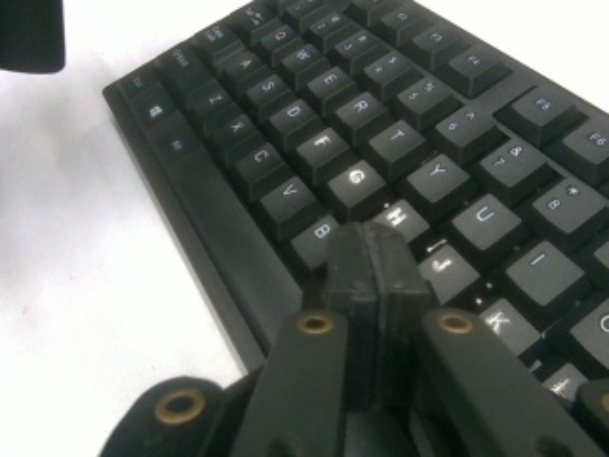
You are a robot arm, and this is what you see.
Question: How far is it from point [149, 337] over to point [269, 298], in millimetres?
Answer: 48

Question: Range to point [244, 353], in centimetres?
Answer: 10.8

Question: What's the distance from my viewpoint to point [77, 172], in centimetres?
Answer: 18.4

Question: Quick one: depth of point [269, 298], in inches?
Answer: 4.5

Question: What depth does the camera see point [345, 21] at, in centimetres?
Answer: 16.6

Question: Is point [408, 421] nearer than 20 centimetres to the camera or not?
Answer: Yes

